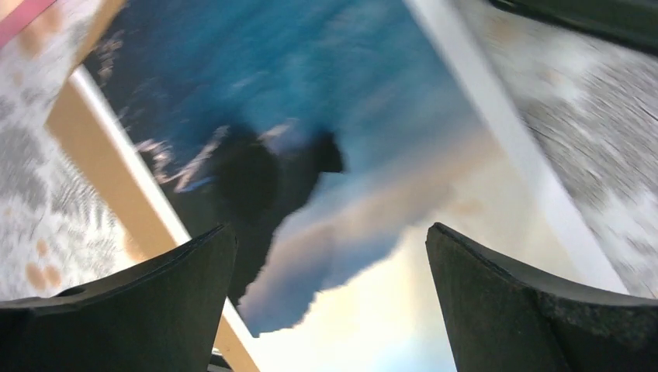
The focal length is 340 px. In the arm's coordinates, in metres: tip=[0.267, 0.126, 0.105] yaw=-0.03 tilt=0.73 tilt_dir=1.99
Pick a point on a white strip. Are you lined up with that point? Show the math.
White strip: pixel (437, 15)
Where the gripper would land if lowered vertically: (382, 185)
Offset right in the picture ≈ 0.031 m
Offset up in the picture ≈ 0.108 m
Picture right, in the arm's axes = (cos(yaw), sin(yaw)) = (cos(-0.03), sin(-0.03)) = (1.000, -0.030)
Picture up, in the arm's axes = (-sin(yaw), cos(yaw)) = (0.030, 1.000)
Move = offset right * picture right + offset up * picture up = 0.031 * (1.000, -0.030) + 0.108 * (0.030, 1.000) = (0.034, 0.107) m
New position = tip + move = (0.267, 0.126) + (0.034, 0.107) = (0.301, 0.233) m
Length of the move = sqrt(0.034^2 + 0.107^2) = 0.112 m
Lined up (within 0.02 m)? 0.112 >= 0.02, so no
